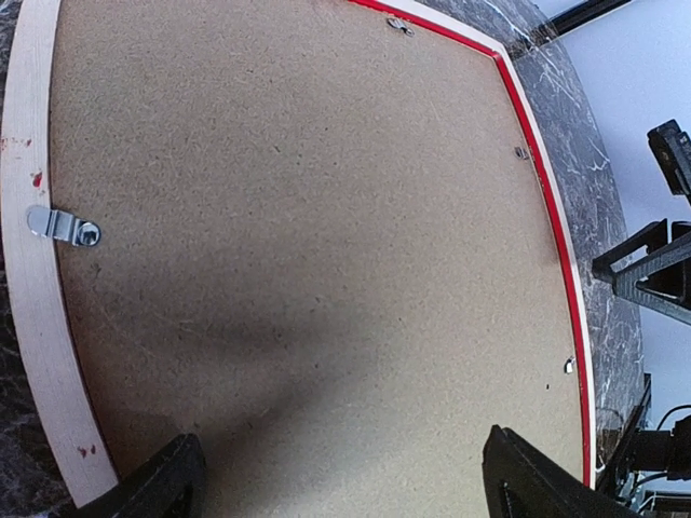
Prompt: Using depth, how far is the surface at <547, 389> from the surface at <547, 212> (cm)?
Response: 13.6 cm

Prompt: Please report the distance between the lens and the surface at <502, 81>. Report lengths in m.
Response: 0.261 m

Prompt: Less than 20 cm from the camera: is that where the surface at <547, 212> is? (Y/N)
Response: N

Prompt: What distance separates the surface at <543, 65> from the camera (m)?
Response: 0.394 m

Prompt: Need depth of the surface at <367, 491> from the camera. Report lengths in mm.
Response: 128 mm

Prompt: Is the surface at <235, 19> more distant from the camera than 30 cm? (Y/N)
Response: N

